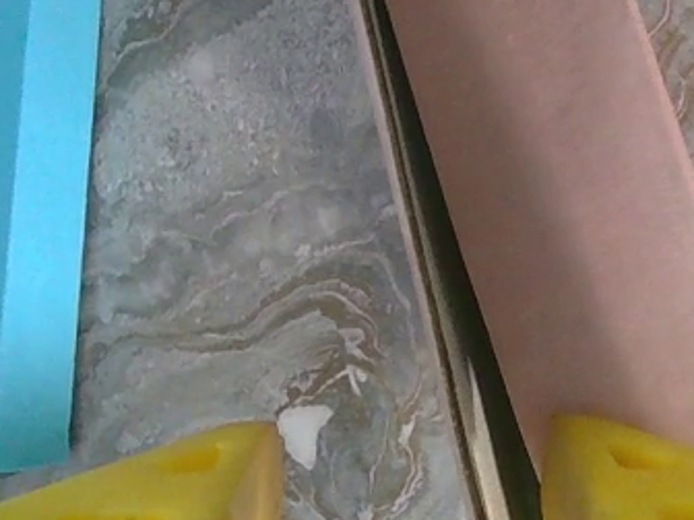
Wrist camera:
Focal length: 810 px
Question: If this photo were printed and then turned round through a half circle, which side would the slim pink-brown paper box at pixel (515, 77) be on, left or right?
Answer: left

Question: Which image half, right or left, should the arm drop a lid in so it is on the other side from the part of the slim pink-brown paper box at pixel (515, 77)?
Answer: left

